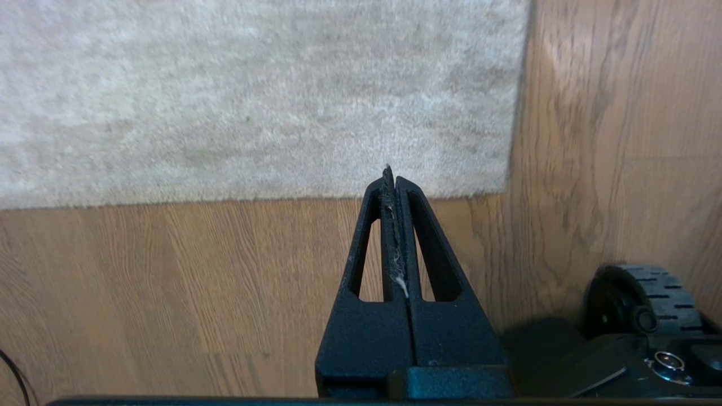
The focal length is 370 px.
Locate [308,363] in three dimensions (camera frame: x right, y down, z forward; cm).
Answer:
(-9.0, 26.5, 62.1)

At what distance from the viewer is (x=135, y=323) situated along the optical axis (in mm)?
617

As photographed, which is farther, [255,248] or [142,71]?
[255,248]

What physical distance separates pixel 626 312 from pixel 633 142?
0.217 m

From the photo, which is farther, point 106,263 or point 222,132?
point 106,263

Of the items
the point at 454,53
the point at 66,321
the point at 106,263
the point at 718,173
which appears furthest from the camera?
the point at 66,321

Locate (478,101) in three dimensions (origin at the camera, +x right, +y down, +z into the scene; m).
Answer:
(0.142, -0.129, 0.440)

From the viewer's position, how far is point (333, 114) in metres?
0.462

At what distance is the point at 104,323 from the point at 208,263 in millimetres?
241

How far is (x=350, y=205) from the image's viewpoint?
51.7cm

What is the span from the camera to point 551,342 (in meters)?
0.494

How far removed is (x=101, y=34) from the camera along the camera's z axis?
0.442 m

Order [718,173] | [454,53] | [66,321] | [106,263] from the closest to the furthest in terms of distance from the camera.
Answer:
[454,53], [718,173], [106,263], [66,321]

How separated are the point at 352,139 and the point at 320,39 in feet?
0.406

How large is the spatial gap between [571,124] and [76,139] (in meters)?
0.657

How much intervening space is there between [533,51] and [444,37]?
0.365 feet

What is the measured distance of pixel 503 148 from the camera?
46.4 centimetres

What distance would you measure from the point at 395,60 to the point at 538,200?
27.1cm

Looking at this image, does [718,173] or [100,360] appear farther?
[100,360]

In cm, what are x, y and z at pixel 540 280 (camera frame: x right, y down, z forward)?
(27.1, 11.0, 54.9)

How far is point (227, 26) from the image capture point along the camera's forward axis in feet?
1.413

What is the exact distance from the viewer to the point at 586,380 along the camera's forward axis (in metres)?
0.337

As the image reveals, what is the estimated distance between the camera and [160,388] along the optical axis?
2.173 ft
